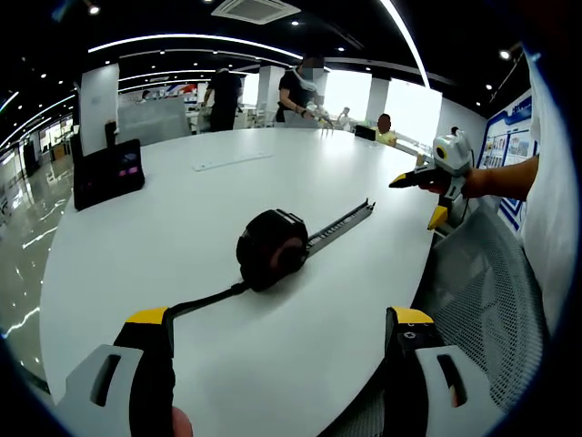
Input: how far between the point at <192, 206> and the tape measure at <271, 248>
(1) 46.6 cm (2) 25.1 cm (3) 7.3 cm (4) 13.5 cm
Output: 2
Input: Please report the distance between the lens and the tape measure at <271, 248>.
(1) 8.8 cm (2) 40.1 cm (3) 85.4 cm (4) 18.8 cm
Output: 4
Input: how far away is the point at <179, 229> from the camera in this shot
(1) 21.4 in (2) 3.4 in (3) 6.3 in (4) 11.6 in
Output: 4
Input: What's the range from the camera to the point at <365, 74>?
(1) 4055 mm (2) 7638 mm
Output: 1
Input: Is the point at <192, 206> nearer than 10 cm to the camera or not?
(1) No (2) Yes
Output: 1
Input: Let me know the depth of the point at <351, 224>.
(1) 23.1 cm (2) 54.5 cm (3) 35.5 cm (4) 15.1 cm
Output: 3
